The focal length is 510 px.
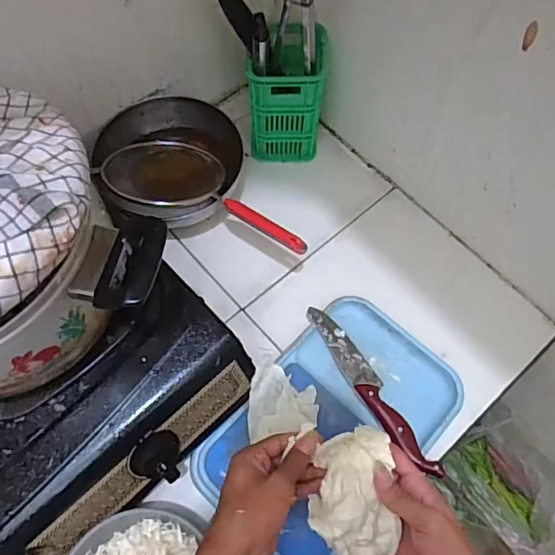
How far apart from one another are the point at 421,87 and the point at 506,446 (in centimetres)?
71.6

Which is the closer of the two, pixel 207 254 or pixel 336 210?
pixel 207 254

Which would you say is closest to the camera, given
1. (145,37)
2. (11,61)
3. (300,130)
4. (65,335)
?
(65,335)

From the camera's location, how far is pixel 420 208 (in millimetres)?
742

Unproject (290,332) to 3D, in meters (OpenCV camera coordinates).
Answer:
(0.017, 0.072, 0.663)

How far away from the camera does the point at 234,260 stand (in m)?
0.71

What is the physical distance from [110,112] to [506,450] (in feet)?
3.00

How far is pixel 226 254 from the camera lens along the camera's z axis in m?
0.72

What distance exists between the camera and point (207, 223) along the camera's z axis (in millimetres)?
732

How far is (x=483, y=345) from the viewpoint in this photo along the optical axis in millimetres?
668

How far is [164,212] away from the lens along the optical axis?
2.094 ft

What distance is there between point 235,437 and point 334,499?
0.19 m

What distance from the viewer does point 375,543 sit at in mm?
443

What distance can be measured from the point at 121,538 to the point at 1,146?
0.40 meters

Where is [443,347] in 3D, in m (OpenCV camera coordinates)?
(0.217, 0.091, 0.668)

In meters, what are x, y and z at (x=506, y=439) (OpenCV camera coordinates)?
(0.435, 0.308, 0.969)

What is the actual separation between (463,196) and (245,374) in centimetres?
36.2

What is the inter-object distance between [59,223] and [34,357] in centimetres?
14.2

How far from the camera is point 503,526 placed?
2.730ft

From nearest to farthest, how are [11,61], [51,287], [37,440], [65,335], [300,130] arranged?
[51,287] → [65,335] → [37,440] → [11,61] → [300,130]

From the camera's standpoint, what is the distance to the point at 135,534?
0.53m

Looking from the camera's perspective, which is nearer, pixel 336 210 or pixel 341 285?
pixel 341 285

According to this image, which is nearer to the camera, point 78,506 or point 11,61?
point 78,506
